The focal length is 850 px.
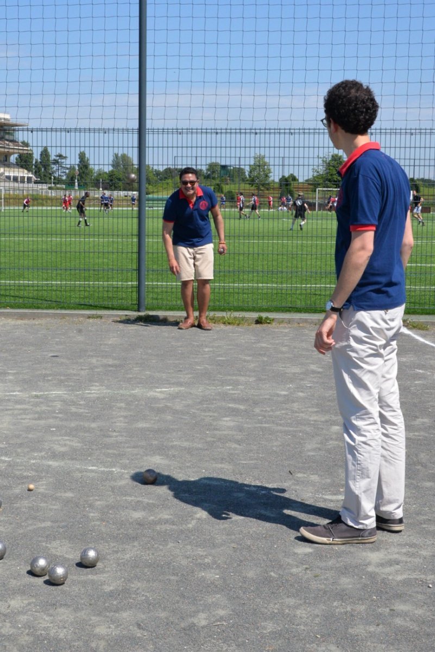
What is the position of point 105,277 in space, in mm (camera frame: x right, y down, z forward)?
(-2210, -960, 16797)

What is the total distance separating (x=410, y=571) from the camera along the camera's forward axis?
394cm

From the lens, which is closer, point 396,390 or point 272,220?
point 396,390

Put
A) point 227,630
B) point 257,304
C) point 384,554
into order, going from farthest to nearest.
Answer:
point 257,304, point 384,554, point 227,630

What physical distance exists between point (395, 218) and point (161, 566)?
6.47 ft

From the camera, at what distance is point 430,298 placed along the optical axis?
13789 mm

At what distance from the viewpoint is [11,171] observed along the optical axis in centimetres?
1292

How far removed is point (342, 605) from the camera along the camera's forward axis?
3592 millimetres

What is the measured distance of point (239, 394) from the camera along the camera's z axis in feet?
24.2

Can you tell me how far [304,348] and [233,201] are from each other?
3655mm

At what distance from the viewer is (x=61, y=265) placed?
19047 millimetres

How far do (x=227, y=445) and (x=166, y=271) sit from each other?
10959 mm

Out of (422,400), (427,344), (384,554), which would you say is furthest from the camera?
(427,344)

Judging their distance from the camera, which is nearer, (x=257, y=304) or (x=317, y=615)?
(x=317, y=615)

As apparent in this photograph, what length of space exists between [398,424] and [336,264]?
88cm

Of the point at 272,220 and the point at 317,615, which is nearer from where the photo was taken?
the point at 317,615

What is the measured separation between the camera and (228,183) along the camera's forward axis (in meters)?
12.0

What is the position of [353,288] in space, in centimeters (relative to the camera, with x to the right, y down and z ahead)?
(64, -18, 402)

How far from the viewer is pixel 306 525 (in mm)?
4508

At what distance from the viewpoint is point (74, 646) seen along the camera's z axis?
324 cm

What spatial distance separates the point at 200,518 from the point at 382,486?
984 millimetres

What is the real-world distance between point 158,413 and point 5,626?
11.2 ft

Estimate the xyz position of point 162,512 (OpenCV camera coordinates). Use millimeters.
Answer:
(-303, 1021, 4656)
